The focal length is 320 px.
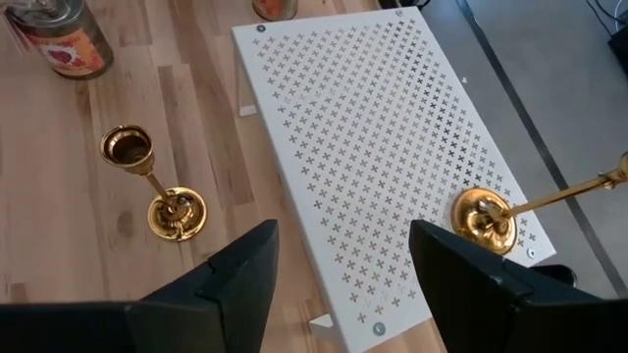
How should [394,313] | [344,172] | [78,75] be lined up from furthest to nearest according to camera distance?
[78,75] > [344,172] > [394,313]

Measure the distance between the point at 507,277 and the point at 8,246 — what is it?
18.52 inches

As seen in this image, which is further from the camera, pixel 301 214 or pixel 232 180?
pixel 232 180

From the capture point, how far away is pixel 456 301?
0.254 feet

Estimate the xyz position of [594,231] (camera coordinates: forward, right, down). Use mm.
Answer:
(1617, 1409, 286)

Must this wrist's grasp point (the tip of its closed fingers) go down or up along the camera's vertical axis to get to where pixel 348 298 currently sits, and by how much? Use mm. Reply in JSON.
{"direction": "down", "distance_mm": 78}

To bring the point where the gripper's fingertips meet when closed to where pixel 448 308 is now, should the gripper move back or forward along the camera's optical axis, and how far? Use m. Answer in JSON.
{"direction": "back", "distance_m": 0.028}

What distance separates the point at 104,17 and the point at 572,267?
1.973 meters

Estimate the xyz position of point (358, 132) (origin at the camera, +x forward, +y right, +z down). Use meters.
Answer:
(0.307, 0.037, -0.042)

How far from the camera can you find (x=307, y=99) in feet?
1.008

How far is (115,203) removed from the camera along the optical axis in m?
0.379

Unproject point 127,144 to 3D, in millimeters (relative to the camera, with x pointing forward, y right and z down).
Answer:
(225, -138, -23)

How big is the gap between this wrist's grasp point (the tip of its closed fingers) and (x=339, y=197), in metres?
0.169

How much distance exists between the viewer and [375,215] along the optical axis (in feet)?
0.918

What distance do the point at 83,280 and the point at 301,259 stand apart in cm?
24.4

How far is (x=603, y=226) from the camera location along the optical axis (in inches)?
64.75

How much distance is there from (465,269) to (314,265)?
197 mm

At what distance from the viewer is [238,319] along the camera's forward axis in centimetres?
6.7

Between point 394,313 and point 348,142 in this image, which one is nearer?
point 394,313

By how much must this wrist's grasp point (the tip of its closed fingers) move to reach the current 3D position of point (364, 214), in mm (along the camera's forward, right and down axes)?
(169, 28, 14)

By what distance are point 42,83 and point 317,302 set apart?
1.490 ft

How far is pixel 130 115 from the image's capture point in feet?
1.384

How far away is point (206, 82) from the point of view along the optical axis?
464 mm

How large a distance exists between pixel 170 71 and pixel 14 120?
0.193 m

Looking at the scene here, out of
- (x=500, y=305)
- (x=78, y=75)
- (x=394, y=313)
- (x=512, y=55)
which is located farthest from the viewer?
(x=512, y=55)

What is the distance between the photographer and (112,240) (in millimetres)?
365

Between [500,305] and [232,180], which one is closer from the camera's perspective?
[500,305]
